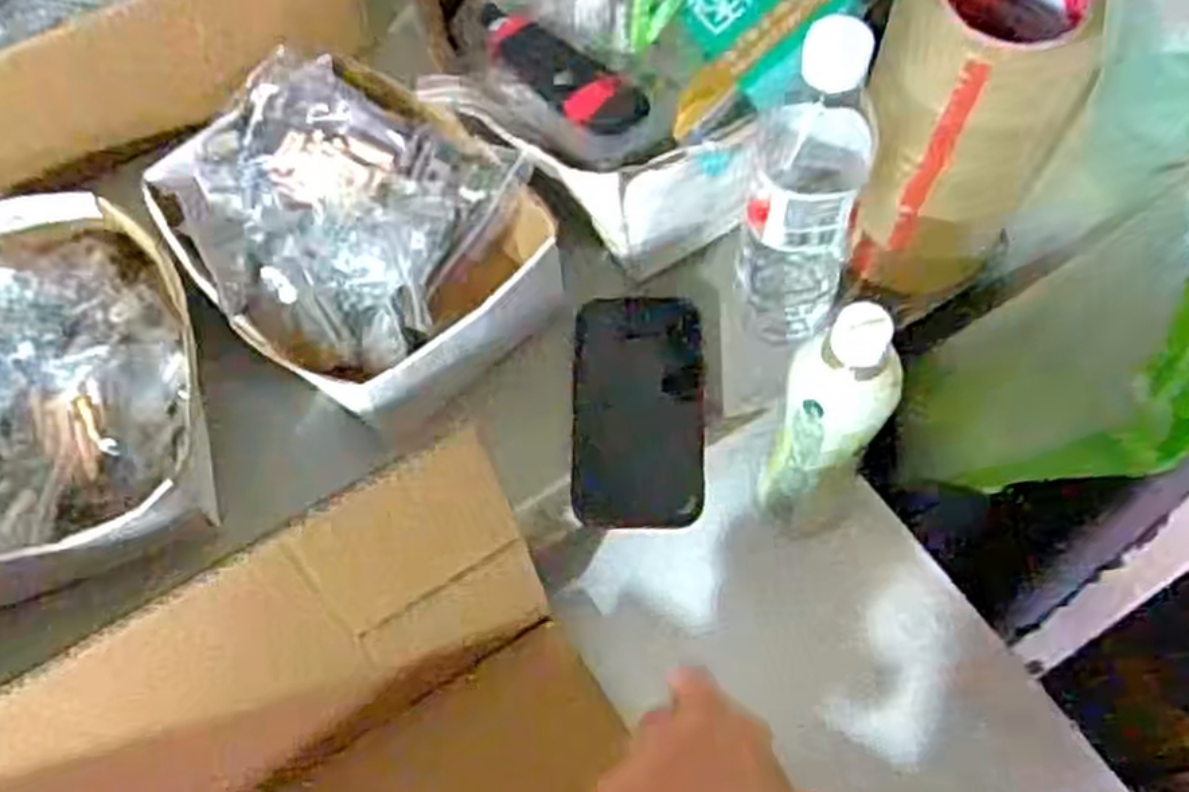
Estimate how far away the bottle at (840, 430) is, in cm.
62.1
